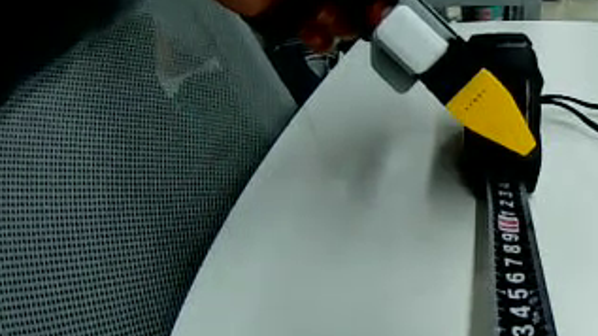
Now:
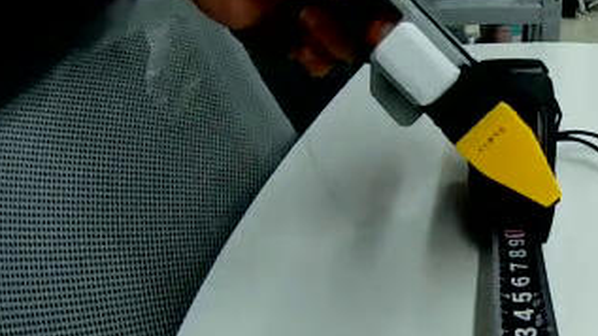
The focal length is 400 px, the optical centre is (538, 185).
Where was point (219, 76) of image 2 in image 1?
[223, 53]
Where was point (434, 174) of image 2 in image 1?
[430, 132]
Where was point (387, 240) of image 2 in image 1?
[388, 192]
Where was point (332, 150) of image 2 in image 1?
[331, 119]
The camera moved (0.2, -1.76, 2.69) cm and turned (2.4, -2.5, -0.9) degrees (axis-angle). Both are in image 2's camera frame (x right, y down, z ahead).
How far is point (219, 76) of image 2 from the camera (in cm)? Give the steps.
Same point in image 1: (223, 53)
Lens distortion: too large to triangulate
Depth by eye ≈ 23.8 cm
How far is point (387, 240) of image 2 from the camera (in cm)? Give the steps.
Same point in image 1: (388, 192)
Lens distortion: too large to triangulate
Depth by eye ≈ 21.0 cm
